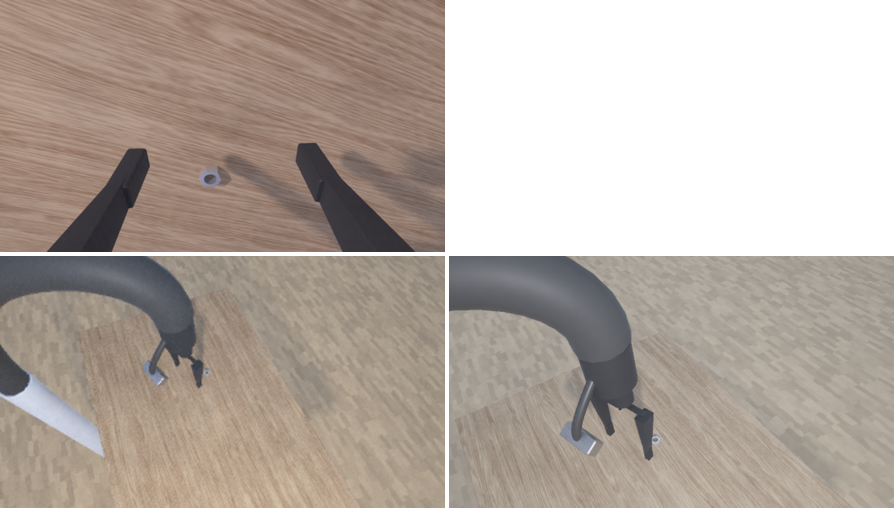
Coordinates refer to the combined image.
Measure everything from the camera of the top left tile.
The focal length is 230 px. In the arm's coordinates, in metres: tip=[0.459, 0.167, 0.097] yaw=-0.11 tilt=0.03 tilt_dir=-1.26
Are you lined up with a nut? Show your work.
Nut: at (210, 179)
Spot straight below the gripper: (220, 113)
Gap right in the image ≈ -0.011 m
Gap up in the image ≈ -0.061 m
Image right, in the arm's axes = (cos(yaw), sin(yaw)) = (cos(-0.11), sin(-0.11)) = (0.994, -0.110)
Image up, in the arm's axes = (-sin(yaw), cos(yaw)) = (0.110, 0.994)
Move = gap right × image right + gap up × image up = -0.011 × (0.994, -0.110) + (-0.061) × (0.110, 0.994) = (-0.018, -0.059) m
New position = tip + move = (0.459, 0.167) + (-0.018, -0.059) = (0.441, 0.108) m
Length of the move = √((-0.018)² + (-0.059)²) = 0.062 m
Lined up (within 0.02 m)? 0.062 ≥ 0.02, so no
